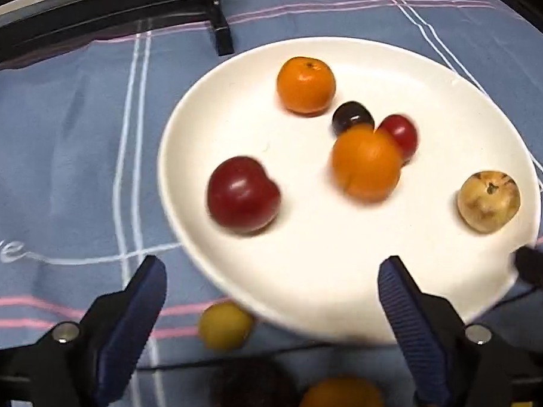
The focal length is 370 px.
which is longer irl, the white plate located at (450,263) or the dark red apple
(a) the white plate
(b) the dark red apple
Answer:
a
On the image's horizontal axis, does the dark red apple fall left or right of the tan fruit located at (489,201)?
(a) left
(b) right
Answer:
a
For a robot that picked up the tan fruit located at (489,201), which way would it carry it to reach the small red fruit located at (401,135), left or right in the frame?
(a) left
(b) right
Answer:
a
